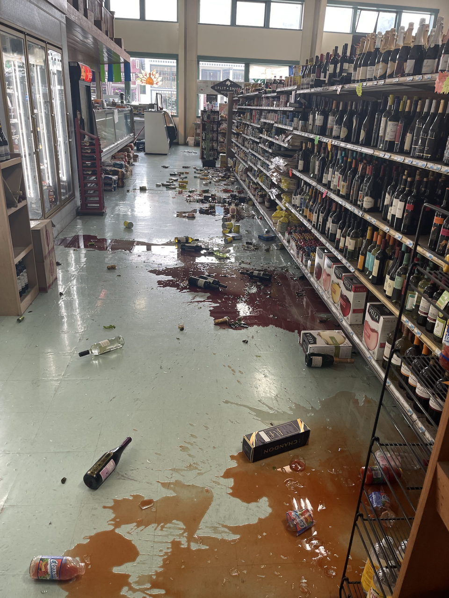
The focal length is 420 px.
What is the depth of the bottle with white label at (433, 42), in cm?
281.6
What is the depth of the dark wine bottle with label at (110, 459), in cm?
244.3
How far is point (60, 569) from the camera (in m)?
1.934
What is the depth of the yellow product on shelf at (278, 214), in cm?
716.0
